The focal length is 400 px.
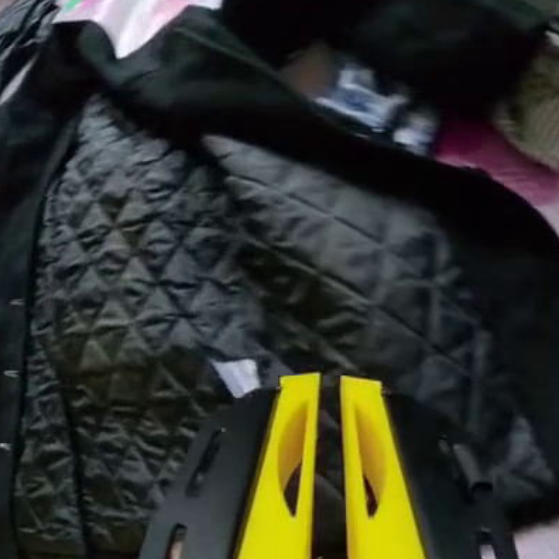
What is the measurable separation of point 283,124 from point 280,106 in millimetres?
18

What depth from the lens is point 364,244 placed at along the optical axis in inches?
13.32

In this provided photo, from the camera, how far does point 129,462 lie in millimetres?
375

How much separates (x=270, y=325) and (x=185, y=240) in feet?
0.451

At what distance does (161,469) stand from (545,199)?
0.485 metres

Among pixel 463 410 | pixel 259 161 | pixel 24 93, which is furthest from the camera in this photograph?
pixel 24 93

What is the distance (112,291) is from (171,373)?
0.401 feet

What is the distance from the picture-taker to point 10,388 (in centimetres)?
45.5

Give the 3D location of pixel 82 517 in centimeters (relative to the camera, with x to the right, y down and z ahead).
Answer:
(-24.0, 25.8, 37.6)

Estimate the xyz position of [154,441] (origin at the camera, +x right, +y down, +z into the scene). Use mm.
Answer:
(-131, 158, 372)

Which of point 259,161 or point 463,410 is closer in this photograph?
point 463,410

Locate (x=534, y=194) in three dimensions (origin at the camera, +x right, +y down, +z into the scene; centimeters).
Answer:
(26.0, -10.3, 36.4)

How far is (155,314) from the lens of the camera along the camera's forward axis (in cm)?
40.3

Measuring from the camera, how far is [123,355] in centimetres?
40.0

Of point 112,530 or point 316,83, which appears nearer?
point 112,530

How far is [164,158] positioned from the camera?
1.512 ft

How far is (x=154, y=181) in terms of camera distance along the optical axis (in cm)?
45.4

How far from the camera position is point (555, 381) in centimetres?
28.5

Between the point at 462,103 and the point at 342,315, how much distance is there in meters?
0.278

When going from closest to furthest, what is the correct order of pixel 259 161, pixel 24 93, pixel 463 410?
pixel 463 410 → pixel 259 161 → pixel 24 93

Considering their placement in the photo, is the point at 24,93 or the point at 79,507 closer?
the point at 79,507

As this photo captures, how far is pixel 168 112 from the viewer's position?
0.459m

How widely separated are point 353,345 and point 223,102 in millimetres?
288
